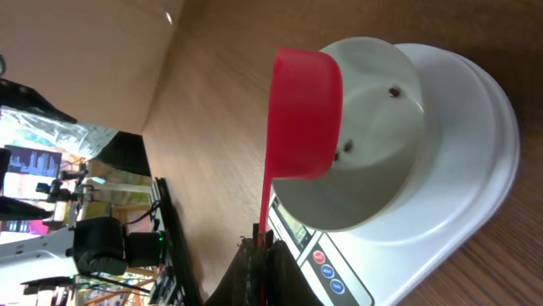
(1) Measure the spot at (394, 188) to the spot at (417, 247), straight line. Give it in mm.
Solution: Approximately 42 mm.
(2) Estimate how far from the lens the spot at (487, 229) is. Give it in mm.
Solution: 169 mm.
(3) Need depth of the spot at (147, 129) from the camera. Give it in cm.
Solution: It's roughly 91.7 cm from the lens.
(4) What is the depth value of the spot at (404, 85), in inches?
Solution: It's 7.0 in away.
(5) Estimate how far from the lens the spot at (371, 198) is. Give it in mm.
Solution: Depth: 186 mm.
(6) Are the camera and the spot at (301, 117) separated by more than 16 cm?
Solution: No
